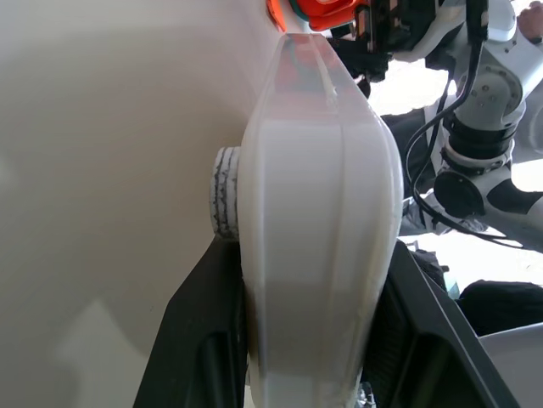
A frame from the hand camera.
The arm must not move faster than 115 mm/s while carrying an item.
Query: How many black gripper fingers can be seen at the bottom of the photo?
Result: There are two black gripper fingers.
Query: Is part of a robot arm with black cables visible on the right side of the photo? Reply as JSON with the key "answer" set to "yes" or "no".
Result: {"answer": "yes"}
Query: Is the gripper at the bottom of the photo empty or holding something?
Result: The gripper is holding something.
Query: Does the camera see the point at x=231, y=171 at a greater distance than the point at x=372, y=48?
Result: No
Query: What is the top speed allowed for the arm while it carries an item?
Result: The top speed allowed is 115 mm/s.
